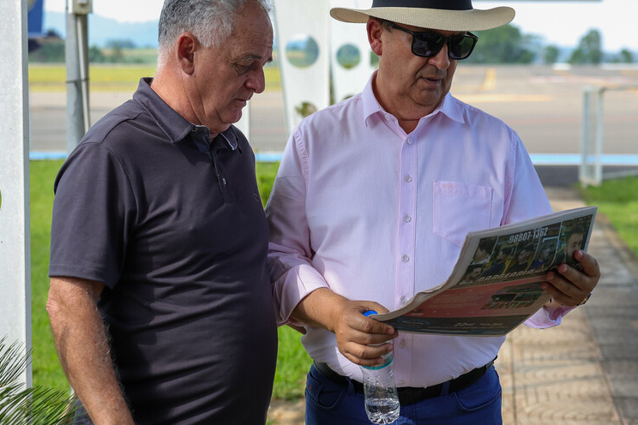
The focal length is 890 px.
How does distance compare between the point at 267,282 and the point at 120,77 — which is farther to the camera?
the point at 120,77

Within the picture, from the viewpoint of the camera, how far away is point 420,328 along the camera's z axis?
202 centimetres

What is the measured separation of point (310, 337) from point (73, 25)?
2602mm

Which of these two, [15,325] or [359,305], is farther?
[15,325]

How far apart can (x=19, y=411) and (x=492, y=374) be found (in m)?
1.25

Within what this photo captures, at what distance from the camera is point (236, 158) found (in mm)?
2143

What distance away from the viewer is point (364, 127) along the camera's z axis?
2.39 meters

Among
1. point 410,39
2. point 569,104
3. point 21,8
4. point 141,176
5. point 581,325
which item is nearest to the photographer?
point 141,176

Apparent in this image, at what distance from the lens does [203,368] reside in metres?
1.98

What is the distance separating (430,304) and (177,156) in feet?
2.08

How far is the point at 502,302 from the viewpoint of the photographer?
2046 mm

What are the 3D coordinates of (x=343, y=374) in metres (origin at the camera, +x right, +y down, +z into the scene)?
(0.06, 0.42, 2.31)

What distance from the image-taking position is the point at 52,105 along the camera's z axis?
2836 cm

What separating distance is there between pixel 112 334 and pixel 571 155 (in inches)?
687

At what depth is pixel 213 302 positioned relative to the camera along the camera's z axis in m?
1.97

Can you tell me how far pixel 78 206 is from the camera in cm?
182

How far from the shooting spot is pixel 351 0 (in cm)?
1190

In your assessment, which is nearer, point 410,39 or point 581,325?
point 410,39

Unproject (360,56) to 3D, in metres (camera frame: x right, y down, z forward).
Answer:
(0.49, -1.84, 10.63)

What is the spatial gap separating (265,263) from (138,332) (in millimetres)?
367

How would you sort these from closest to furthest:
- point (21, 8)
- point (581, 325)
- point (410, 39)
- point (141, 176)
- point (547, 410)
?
point (141, 176)
point (410, 39)
point (21, 8)
point (547, 410)
point (581, 325)

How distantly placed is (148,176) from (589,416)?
12.1ft

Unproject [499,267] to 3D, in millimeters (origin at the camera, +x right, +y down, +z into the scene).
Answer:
(376, 115, 1857)
